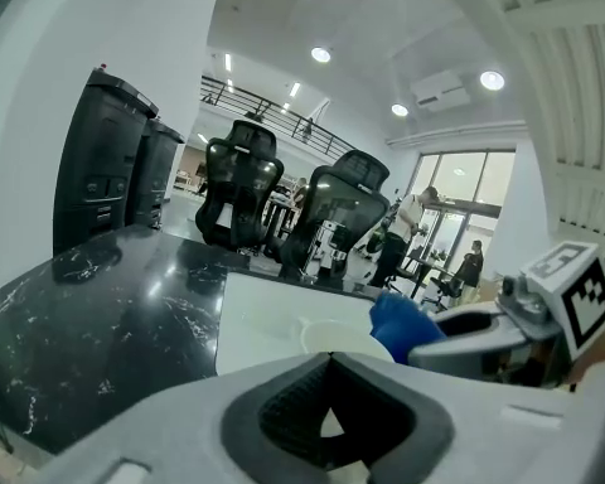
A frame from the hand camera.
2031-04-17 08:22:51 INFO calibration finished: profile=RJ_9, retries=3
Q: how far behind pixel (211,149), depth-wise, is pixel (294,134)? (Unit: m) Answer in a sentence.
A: Compared with pixel (211,149), pixel (294,134) is farther from the lens by 4.40 metres.
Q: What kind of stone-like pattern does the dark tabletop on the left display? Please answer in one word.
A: Marbled
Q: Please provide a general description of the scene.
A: The photo shows a bright indoor workspace, viewed past a gripper, with a table in the foreground and a blue object near a pale, round item. Two high-backed mesh office chairs stand beyond the table, and tall dark units stand against the wall on the left. Several people are visible in the background near large windows and a railing.
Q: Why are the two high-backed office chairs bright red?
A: They are not red; they are black.
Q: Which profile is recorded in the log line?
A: The recorded profile is RJ_9.
